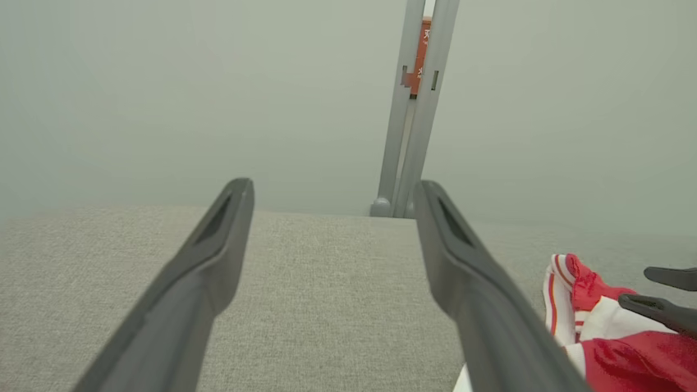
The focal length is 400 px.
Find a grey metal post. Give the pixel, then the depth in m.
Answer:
(425, 135), 0.762 m

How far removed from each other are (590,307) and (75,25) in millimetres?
778

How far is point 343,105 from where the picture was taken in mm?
724

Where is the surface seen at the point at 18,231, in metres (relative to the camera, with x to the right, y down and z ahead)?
(-0.338, 0.038, 0.385)

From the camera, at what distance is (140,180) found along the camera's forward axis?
737mm

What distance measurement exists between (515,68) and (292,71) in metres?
0.396

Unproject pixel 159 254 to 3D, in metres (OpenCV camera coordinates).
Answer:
(-0.175, 0.054, 0.364)

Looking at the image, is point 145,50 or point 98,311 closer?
point 98,311

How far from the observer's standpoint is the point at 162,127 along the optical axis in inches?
27.46

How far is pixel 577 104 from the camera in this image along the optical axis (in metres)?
0.763

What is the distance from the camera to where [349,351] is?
289mm

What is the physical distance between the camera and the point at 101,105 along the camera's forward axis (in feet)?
2.180

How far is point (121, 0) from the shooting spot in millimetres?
596

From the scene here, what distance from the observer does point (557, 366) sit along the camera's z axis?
64 millimetres

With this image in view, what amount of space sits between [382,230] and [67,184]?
0.630m

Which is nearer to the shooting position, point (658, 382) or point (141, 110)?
point (658, 382)

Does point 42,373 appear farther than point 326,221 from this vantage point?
No

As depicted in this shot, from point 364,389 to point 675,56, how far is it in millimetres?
847
